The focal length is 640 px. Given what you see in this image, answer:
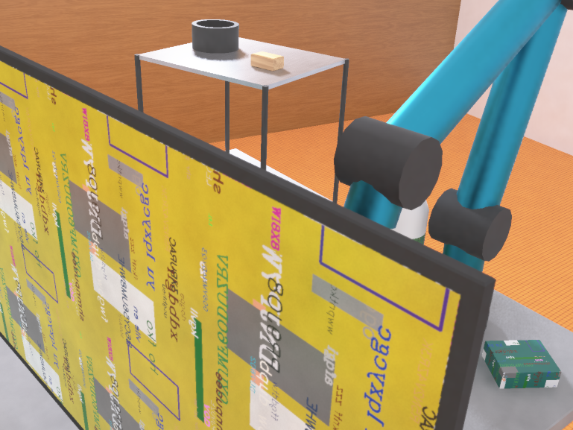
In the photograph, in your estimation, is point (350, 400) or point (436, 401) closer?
point (436, 401)

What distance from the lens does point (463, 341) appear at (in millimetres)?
254

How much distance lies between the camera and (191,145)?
35.8 centimetres

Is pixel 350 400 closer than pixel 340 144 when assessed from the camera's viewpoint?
Yes

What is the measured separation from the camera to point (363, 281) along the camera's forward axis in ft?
0.938

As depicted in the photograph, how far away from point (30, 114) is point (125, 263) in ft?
0.503

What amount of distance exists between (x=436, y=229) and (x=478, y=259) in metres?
0.078

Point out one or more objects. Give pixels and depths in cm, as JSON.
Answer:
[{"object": "block", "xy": [267, 61], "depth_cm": 115.8}, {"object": "box", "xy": [521, 364], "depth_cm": 91.9}]

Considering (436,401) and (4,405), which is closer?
(436,401)

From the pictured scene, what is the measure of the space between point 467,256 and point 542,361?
0.595ft

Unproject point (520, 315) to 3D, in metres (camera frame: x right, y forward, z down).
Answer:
(0.393, 1.078, 0.169)

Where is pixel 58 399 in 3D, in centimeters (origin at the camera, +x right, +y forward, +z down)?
(-24.4, 69.0, 19.8)

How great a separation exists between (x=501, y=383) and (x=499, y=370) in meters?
0.019

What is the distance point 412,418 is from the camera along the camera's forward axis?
28.8 cm

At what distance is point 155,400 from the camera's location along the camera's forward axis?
497mm

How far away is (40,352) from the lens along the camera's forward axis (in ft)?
2.253

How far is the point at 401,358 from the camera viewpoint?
28.2cm

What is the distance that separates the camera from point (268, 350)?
0.359 m
